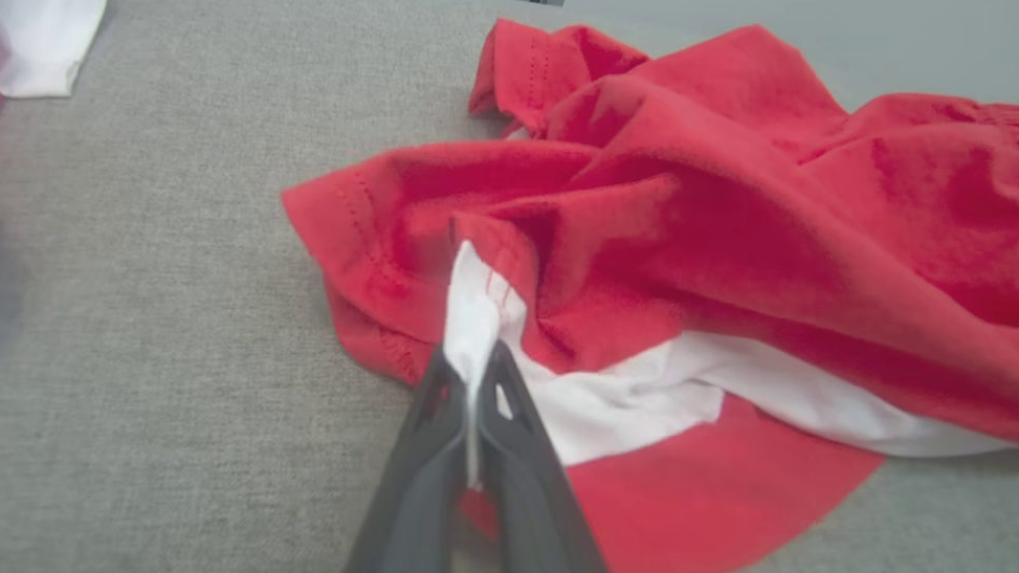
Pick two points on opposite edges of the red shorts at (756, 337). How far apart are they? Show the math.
Physical span ≈ 15.3 cm
Endpoints: (664, 56), (817, 520)
Apparent span = sqrt((817 - 664)^2 + (520 - 56)^2) = 489 px
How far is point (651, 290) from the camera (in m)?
0.132
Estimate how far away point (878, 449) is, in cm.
14.9
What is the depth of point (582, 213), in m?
0.113
